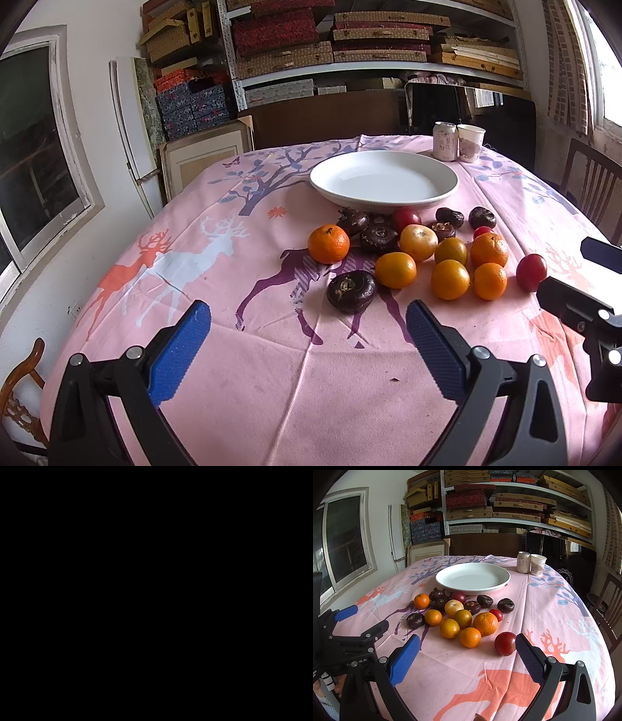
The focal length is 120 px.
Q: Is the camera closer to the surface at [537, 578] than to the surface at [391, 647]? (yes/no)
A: no
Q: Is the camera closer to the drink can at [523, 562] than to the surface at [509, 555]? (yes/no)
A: yes
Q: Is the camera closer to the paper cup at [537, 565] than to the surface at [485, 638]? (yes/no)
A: no
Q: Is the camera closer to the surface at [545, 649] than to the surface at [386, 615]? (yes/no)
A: yes
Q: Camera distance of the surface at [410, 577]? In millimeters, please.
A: 510 millimeters.
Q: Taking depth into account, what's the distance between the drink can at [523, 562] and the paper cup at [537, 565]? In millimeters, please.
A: It's about 63 millimeters.
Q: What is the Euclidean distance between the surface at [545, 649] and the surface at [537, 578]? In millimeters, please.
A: About 339 millimeters.
